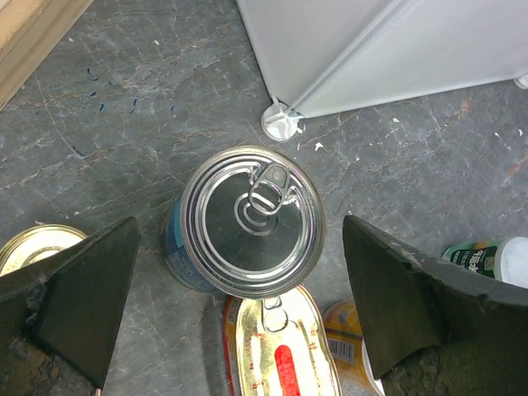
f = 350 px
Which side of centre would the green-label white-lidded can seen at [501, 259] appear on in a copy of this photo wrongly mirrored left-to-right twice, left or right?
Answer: right
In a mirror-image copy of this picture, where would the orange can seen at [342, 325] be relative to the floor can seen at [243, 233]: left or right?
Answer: left
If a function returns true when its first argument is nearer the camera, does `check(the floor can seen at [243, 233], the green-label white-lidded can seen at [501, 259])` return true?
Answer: yes
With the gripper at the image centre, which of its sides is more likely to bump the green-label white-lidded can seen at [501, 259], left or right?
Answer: right
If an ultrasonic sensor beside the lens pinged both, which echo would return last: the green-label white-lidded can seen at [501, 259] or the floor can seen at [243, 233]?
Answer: the green-label white-lidded can
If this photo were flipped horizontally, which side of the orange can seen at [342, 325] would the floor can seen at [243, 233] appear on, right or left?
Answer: right
